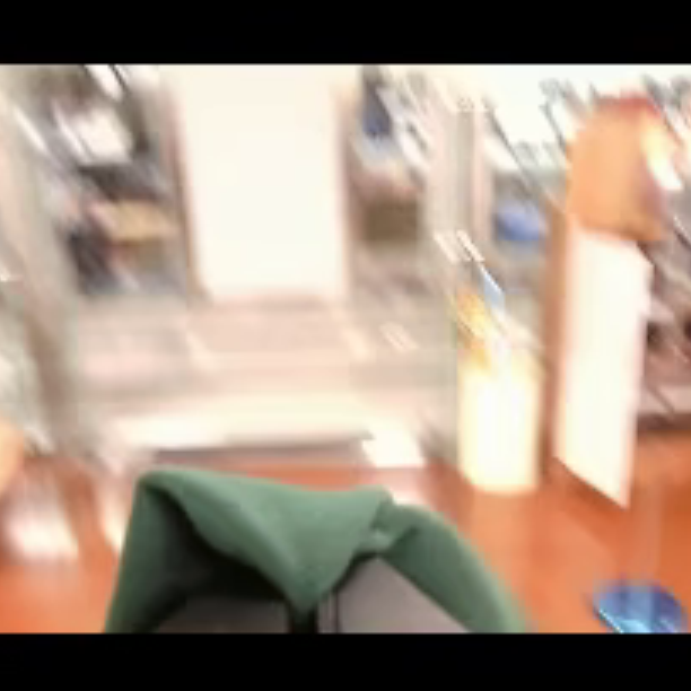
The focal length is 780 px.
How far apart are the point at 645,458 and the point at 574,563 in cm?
27.6

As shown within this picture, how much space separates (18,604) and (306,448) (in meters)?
0.512

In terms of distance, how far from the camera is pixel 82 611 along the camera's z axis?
92.2 cm

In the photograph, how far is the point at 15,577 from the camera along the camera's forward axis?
97.4 cm

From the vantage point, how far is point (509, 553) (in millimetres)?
1040

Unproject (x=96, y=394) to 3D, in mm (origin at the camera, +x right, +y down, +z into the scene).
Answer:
(-412, 81, 1260)

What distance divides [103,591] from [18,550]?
160mm

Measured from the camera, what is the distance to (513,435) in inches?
45.44

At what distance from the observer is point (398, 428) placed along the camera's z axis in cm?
125.5

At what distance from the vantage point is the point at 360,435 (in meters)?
1.267

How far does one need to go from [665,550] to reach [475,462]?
284 mm

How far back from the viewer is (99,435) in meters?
1.280

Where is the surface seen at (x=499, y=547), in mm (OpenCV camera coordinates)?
(209, 274, 1055)

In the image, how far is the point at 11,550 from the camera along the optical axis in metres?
1.027

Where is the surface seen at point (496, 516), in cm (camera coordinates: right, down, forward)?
(21.7, 24.7, 112.2)

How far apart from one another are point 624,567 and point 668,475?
251 millimetres

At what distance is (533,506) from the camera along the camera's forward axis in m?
1.150
